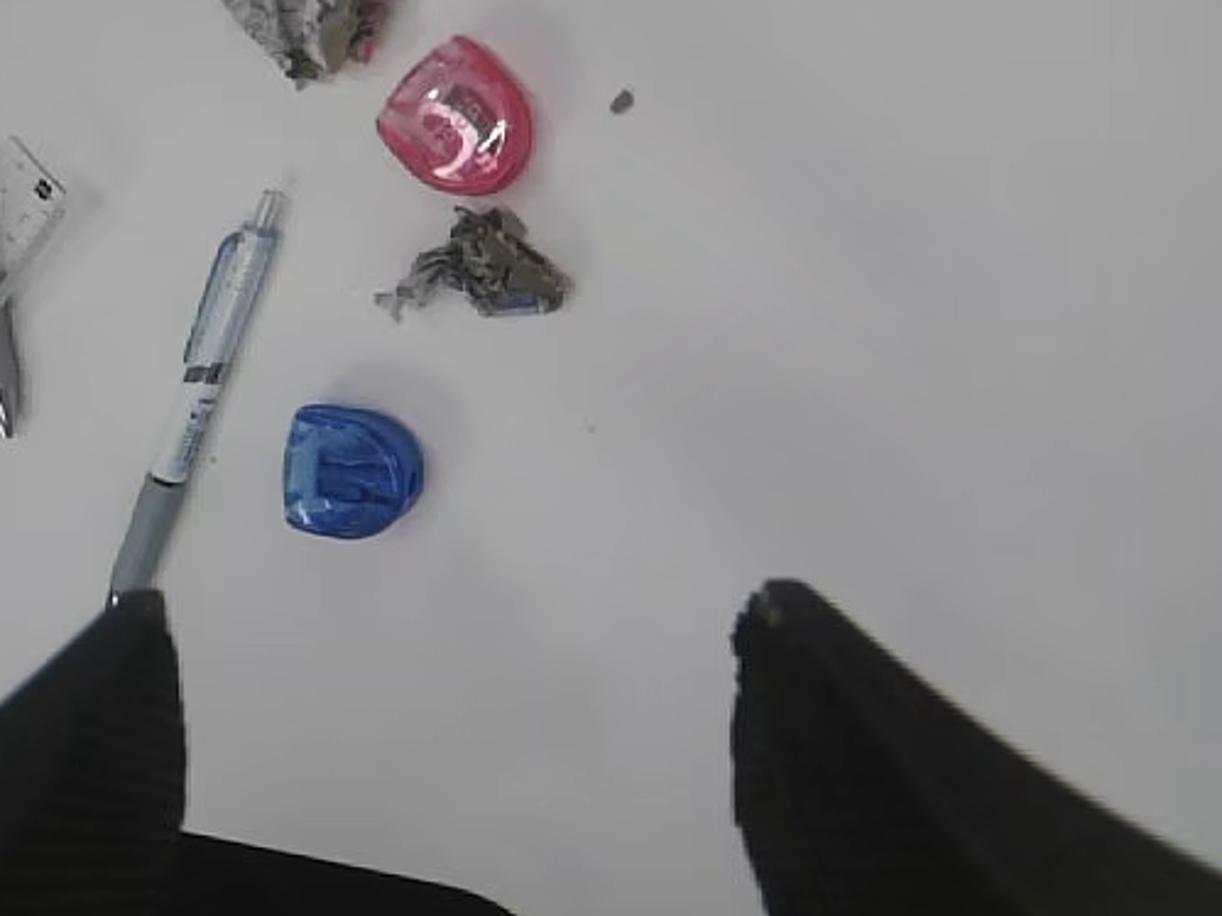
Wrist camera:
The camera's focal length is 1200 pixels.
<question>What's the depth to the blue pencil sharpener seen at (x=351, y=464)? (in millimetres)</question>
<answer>It's 347 mm away.</answer>
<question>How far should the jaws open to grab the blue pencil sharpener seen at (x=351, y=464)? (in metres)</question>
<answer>roughly 0.041 m</answer>
